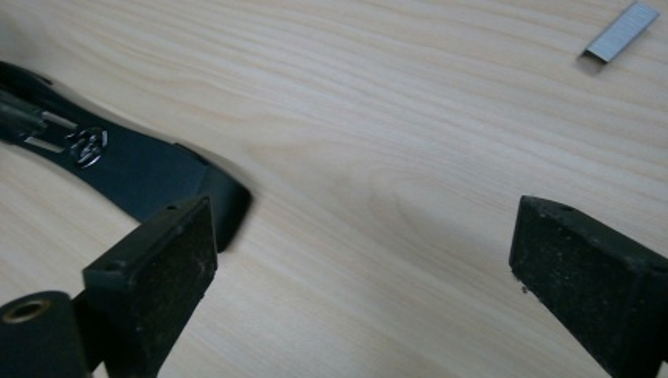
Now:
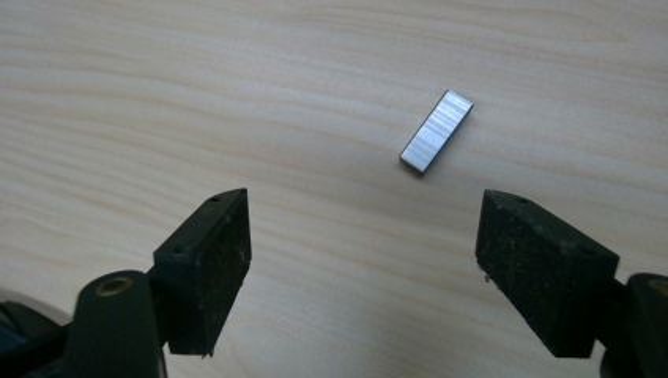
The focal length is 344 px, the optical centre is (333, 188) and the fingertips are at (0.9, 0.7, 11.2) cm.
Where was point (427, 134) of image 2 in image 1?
[607, 40]
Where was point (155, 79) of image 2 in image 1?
out of view
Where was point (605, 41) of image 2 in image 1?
out of view
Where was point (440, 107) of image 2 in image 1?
[622, 19]
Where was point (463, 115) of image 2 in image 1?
[643, 27]
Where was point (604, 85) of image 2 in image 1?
out of view
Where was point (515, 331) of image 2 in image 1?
out of view
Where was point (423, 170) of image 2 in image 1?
[606, 61]
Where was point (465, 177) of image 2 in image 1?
[637, 77]
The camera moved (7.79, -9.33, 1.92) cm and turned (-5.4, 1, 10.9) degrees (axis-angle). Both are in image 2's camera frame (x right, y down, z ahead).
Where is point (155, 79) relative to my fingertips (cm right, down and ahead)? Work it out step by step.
In image 1: out of view, so can't triangulate
Depth ≈ 18.7 cm
Right of the camera = (x - centre x) * depth / focal length = (155 - 333) * 18.7 / 344 = -9.7 cm
Down from the camera = (y - centre y) * depth / focal length = (79 - 188) * 18.7 / 344 = -5.9 cm
From the fingertips = (right, down, depth) - fingertips = (-9.7, -5.9, 18.7) - (0.9, 0.7, 11.2) = (-10.6, -6.6, 7.5) cm
If I closed now, would that point be between the fingertips? no
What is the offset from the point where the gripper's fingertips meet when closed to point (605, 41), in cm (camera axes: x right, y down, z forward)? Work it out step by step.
In image 1: out of view, so can't triangulate
Depth ≈ 13.7 cm
Right of the camera ≈ 11.0 cm
Down from the camera ≈ -5.9 cm
From the fingertips = (right, down, depth) - fingertips = (11.0, -5.9, 13.7) - (0.9, 0.7, 11.2) = (10.1, -6.6, 2.5) cm
If I closed now, would that point be between the fingertips? no
